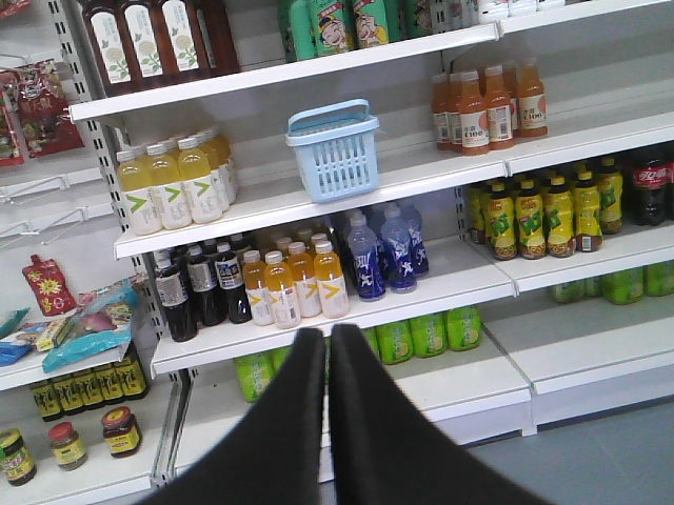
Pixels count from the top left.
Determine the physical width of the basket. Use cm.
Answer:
~16.7 cm
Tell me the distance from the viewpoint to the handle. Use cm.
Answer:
~107.0 cm
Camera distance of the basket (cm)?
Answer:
~105.5 cm
